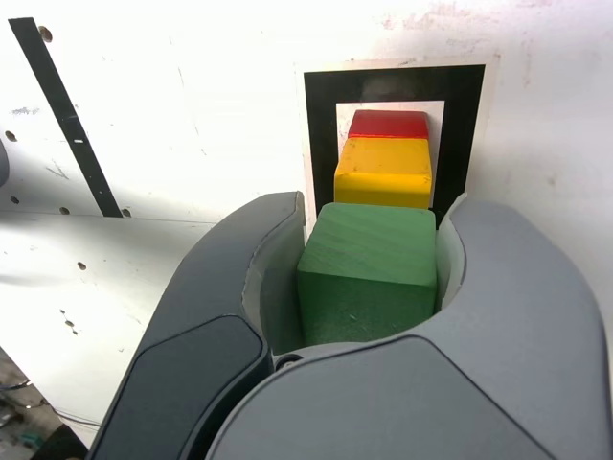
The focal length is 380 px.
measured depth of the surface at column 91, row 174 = 297 mm.
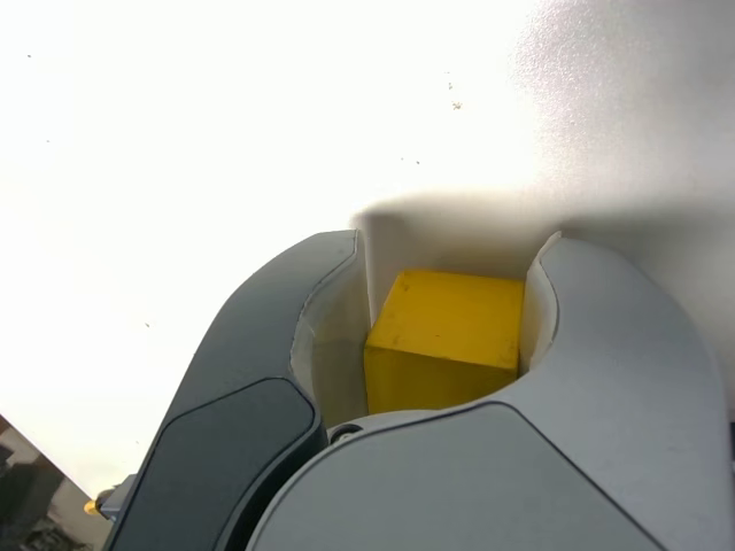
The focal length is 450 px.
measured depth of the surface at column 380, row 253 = 157 mm.
